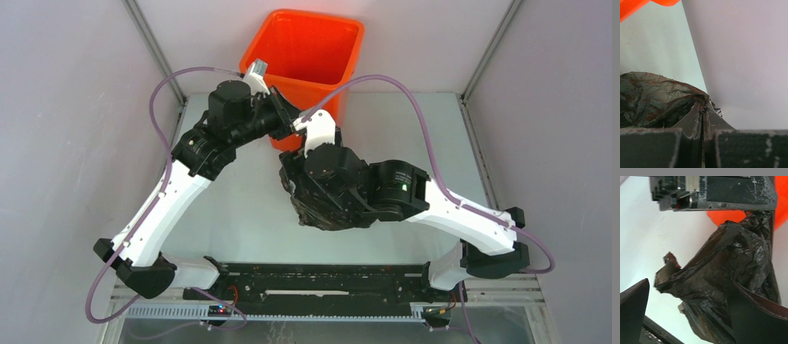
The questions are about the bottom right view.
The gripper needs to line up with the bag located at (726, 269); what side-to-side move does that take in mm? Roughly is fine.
40 mm to the right
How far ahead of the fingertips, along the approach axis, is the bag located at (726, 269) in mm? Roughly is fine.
approximately 18 mm
